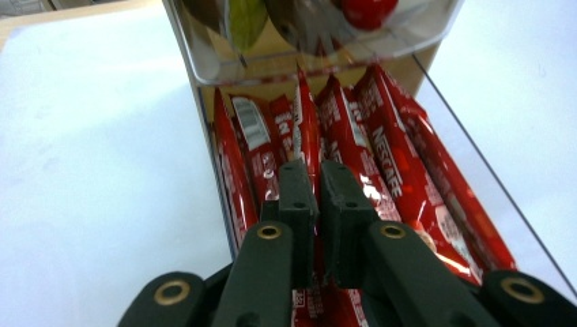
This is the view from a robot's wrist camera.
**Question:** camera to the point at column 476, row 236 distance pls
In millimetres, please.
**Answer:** 121 mm or so.

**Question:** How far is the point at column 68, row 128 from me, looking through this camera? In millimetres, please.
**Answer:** 248 mm.

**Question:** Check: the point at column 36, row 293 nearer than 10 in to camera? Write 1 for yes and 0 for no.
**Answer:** 1

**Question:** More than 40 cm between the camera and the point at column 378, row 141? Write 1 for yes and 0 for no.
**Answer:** 0

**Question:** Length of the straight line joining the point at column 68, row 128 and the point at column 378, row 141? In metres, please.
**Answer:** About 0.252 m.

